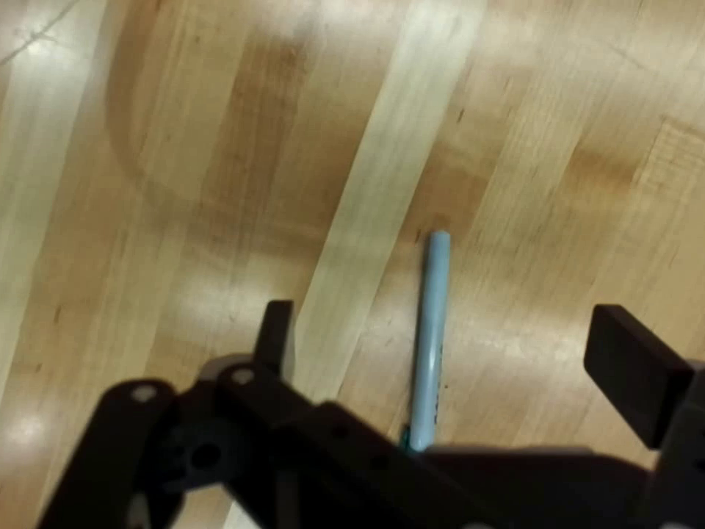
more remote of the pen at [429, 338] and pixel [133, 419] = the pen at [429, 338]
which farther pixel [626, 414] or pixel [80, 208] = pixel [80, 208]
the pen at [429, 338] to pixel [610, 421] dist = 90 mm
depth of pixel [610, 421] = 235 mm
